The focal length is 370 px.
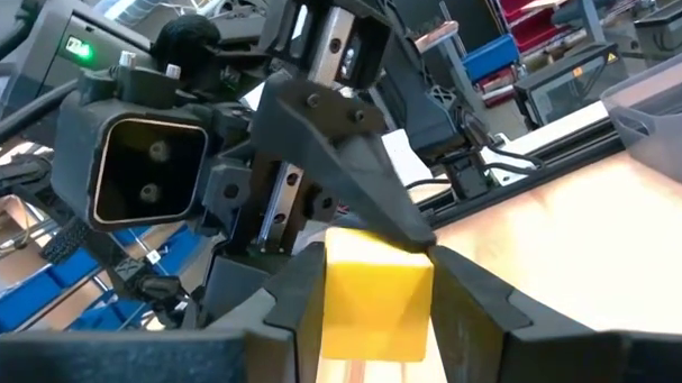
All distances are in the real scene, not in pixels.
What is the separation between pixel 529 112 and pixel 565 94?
19.9 cm

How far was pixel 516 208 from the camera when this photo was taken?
1.568 feet

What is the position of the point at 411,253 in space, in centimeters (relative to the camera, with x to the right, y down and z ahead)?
(2.0, 1.8, 10.5)

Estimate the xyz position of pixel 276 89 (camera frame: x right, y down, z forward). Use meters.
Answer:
(-0.023, -0.037, 0.133)

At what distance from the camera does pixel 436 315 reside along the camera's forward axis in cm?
9.3

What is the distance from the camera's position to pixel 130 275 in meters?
0.659

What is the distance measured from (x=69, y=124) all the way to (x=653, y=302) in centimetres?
38.6

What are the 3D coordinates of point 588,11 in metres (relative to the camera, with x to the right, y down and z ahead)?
(1.706, -1.241, 2.495)

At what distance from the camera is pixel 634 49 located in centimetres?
208.8

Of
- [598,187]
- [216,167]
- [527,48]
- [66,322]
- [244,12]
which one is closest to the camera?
[216,167]

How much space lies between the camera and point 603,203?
0.395 m

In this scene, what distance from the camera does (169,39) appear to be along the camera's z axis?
0.617 ft

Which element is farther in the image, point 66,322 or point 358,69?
point 66,322

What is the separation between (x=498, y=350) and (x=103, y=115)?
145mm

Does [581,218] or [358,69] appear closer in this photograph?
[358,69]

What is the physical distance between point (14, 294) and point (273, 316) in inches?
138.67

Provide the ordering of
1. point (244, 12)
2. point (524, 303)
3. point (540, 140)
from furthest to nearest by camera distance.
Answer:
point (540, 140) → point (244, 12) → point (524, 303)

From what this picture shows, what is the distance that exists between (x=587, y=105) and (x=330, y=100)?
2.370 m

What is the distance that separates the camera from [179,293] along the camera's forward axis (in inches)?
27.56

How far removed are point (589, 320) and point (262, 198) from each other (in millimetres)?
284

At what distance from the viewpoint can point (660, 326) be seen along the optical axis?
257mm

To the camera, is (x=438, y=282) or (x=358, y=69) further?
(x=358, y=69)

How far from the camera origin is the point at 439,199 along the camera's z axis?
1.888ft
